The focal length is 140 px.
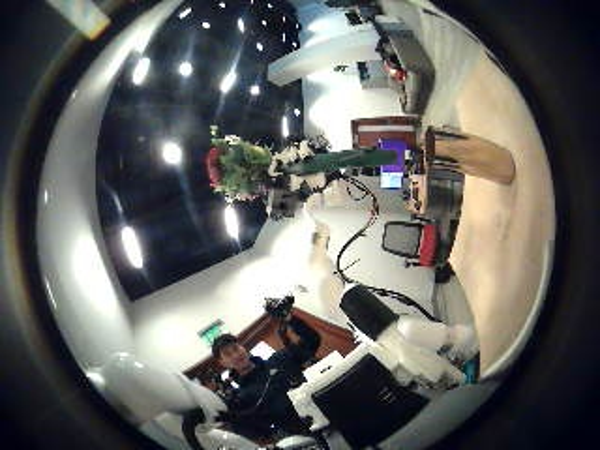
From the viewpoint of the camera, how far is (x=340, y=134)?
3.301m

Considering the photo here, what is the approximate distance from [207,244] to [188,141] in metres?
2.230

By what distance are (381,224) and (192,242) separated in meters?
3.696

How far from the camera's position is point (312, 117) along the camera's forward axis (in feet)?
11.990

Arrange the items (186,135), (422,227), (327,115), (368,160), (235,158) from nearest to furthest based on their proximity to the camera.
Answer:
(368,160)
(235,158)
(422,227)
(186,135)
(327,115)

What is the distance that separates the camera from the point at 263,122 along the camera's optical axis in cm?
315.9

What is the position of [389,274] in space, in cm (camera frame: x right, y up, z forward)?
(130.9, -74.1, 168.0)

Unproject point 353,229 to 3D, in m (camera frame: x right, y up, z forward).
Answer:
(0.993, -0.140, 2.311)

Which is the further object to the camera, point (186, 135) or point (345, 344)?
point (186, 135)

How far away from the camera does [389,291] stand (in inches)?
17.70

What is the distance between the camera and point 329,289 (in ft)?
1.391

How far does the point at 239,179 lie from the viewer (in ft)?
1.145

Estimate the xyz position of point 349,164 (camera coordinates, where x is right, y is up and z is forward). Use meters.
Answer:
(0.105, 0.110, 0.250)

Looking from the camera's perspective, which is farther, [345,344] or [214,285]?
[214,285]

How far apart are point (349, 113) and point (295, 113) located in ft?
5.345

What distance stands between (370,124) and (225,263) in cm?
491.7

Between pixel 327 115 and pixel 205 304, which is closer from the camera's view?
pixel 205 304

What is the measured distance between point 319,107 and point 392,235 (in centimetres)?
396.1

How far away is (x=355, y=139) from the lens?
311.2 centimetres

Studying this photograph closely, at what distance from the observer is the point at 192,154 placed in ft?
7.157

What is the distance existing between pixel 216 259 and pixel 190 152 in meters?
2.515

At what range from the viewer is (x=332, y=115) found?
325.0cm

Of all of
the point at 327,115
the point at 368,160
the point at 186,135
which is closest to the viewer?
the point at 368,160
